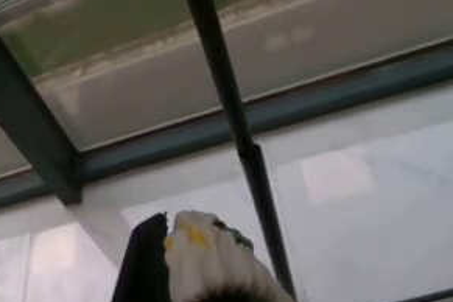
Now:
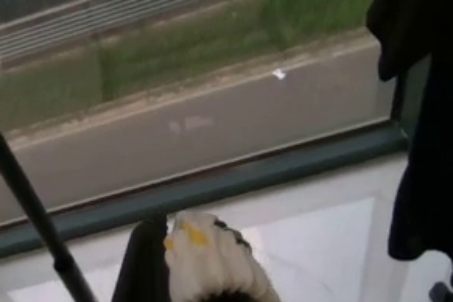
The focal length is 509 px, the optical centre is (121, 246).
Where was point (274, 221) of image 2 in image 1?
[412, 129]
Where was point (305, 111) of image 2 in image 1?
out of view
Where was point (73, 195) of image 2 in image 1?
[191, 107]
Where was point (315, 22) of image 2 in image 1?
out of view
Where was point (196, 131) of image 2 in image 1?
[329, 31]
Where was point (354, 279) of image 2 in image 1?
out of view
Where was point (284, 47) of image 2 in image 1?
out of view
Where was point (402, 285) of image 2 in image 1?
out of view
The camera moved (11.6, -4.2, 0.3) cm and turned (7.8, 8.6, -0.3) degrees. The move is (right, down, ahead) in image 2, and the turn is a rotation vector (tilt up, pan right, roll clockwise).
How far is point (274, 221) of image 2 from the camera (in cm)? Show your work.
In image 1: (412, 129)
Lens distortion: too large to triangulate
Estimated depth ~ 137.4 cm
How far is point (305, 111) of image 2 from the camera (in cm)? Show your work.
In image 1: out of view, so can't triangulate
Estimated depth ~ 134.4 cm
